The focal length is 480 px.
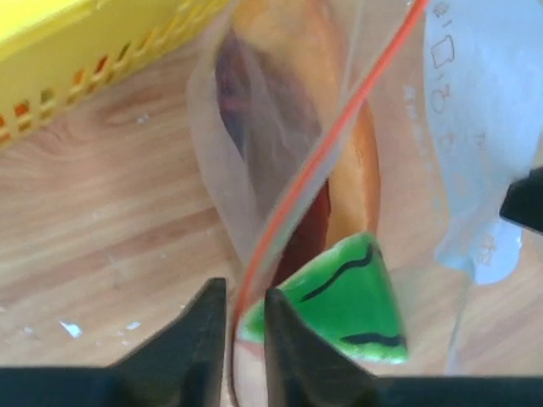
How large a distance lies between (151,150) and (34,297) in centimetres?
13.3

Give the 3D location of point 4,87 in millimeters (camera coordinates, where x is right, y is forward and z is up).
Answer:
(-107, 186, 46)

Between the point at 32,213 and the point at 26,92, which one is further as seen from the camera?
the point at 32,213

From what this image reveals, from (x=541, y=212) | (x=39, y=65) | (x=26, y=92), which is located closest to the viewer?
(x=541, y=212)

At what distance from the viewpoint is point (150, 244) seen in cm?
34.5

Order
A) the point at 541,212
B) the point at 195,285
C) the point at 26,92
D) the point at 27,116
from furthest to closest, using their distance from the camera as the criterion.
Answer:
the point at 195,285, the point at 27,116, the point at 26,92, the point at 541,212

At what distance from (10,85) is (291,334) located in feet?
0.53

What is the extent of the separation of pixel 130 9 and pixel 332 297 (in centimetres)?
14.2

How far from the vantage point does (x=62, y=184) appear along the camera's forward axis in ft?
1.07

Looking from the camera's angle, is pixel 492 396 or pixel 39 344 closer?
pixel 492 396

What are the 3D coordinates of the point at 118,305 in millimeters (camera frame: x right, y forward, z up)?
(-110, 332, -73)

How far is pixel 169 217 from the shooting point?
1.158ft

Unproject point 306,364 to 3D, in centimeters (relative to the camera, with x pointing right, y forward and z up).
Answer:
(0.6, 8.4, -2.9)

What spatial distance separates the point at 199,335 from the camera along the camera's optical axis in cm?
9.7

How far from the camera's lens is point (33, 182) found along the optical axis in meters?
0.32

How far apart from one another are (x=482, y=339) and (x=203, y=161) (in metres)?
0.31

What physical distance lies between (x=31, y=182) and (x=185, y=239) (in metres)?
0.12

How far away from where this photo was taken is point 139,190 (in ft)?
1.14

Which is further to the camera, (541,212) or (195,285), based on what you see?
(195,285)

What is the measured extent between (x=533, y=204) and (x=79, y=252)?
0.925 feet

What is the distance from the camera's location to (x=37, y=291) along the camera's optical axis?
313mm

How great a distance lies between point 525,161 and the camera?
16.0 cm

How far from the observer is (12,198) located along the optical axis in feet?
1.03
